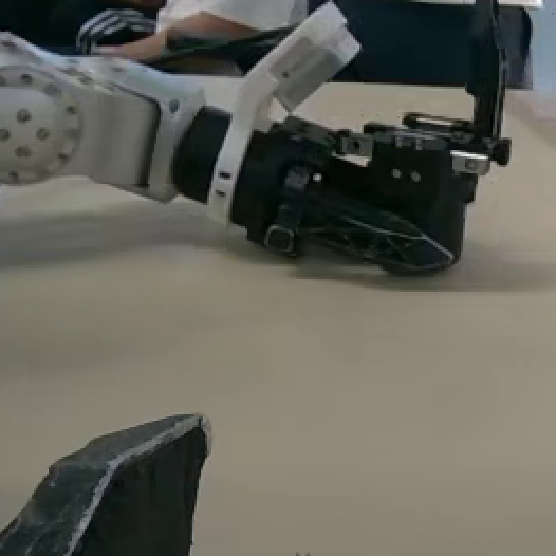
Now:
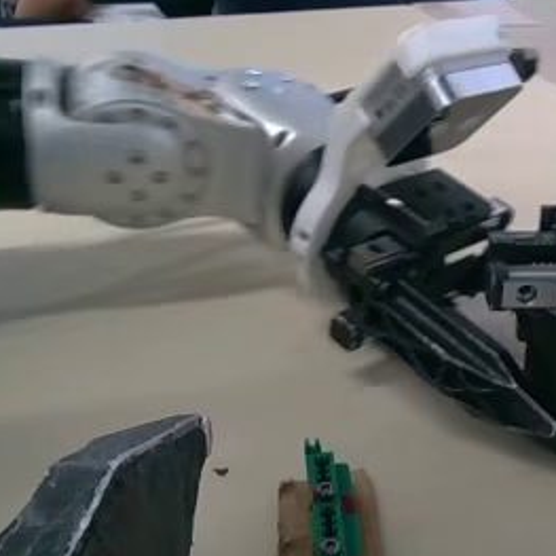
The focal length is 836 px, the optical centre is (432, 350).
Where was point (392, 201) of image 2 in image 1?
moved
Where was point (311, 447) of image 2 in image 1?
out of view
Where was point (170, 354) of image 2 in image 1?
hidden
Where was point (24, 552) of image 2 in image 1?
on the gripper
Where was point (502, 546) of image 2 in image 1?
out of view
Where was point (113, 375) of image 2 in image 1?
hidden
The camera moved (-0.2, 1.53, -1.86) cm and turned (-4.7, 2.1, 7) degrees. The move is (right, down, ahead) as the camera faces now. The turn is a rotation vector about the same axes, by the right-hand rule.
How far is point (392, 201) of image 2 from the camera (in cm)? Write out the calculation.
Same point in image 1: it moved, so can't triangulate
Depth: about 29.2 cm
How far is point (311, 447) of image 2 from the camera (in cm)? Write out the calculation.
Same point in image 1: out of view, so can't triangulate
Depth: about 24.7 cm
